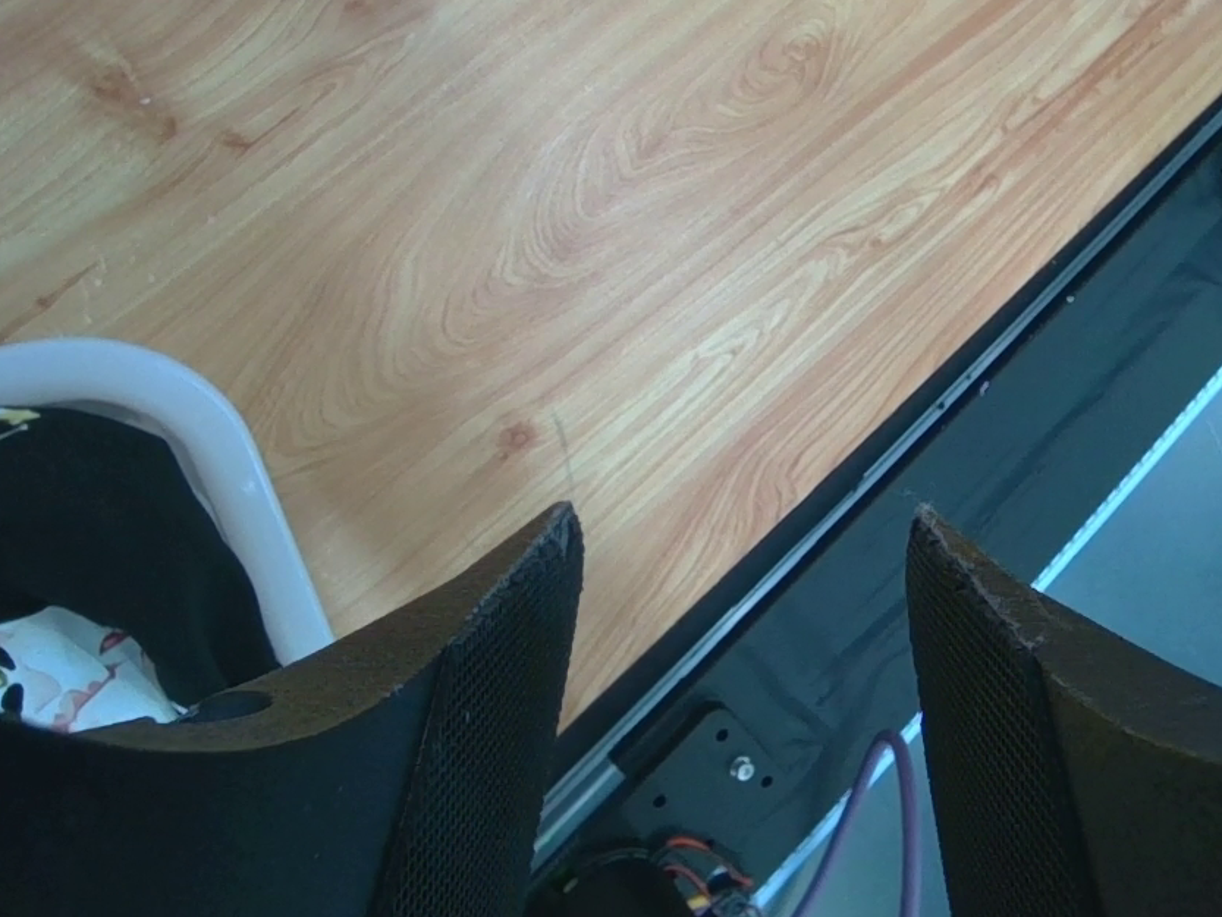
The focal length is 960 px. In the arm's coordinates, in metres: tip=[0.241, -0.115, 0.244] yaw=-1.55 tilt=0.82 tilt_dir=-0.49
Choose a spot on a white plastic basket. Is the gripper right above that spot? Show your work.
White plastic basket: at (109, 377)
Spot straight below the gripper: (447, 357)
Offset right in the picture ≈ -0.095 m
Offset up in the picture ≈ 0.013 m, ignoring height (the point only appears below the landing spot because of the viewpoint)
Picture right, in the arm's axes = (cos(yaw), sin(yaw)) = (cos(-1.55), sin(-1.55)) = (0.021, -1.000)
Picture up, in the arm's axes = (-sin(yaw), cos(yaw)) = (1.000, 0.021)
Move = offset right × picture right + offset up × picture up = -0.095 × (0.021, -1.000) + 0.013 × (1.000, 0.021) = (0.011, 0.095) m
Goal = tip + move = (0.241, -0.115) + (0.011, 0.095) = (0.252, -0.020) m
Distance to move = √(0.011² + 0.095²) = 0.096 m
Lined up (within 0.02 m)? 0.096 ≥ 0.02, so no
